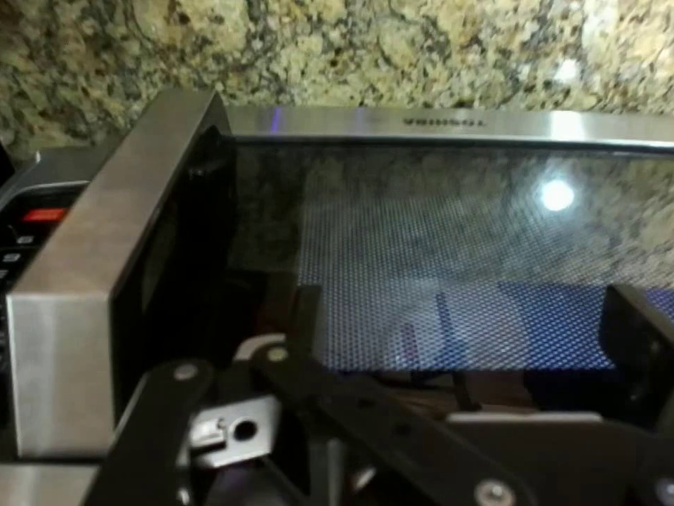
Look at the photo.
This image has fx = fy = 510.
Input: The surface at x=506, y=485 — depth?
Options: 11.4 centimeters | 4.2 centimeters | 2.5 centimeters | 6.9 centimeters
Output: 6.9 centimeters
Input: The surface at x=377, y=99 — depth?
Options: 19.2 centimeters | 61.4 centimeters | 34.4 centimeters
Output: 34.4 centimeters
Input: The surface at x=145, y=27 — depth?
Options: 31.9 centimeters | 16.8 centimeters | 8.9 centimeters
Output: 31.9 centimeters
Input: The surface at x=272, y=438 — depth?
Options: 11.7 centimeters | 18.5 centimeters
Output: 11.7 centimeters
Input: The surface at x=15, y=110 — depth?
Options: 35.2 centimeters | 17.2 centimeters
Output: 35.2 centimeters
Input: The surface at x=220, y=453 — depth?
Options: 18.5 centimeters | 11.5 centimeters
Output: 11.5 centimeters
